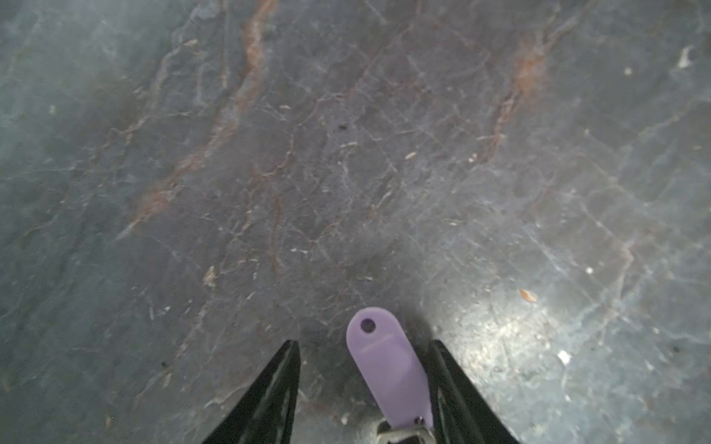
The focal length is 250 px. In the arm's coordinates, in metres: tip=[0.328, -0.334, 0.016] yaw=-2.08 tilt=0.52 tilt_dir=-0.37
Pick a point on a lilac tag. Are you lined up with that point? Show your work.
Lilac tag: at (386, 369)
Going straight down, the gripper lands at: (358, 358)
Gap right in the image ~ 0.011 m
Gap up in the image ~ -0.003 m
Image right, in the arm's axes = (cos(yaw), sin(yaw)) = (cos(-2.08), sin(-2.08)) = (-0.487, -0.873)
Image up, in the arm's axes = (-sin(yaw), cos(yaw)) = (0.873, -0.487)
Move = gap right * image right + gap up * image up = 0.011 * (-0.487, -0.873) + (-0.003) * (0.873, -0.487) = (-0.008, -0.008) m
Goal = tip + move = (0.328, -0.334) + (-0.008, -0.008) = (0.320, -0.342) m
Distance to move = sqrt((-0.008)**2 + (-0.008)**2) = 0.011 m
Lined up (within 0.02 m)? 0.011 < 0.02, so yes
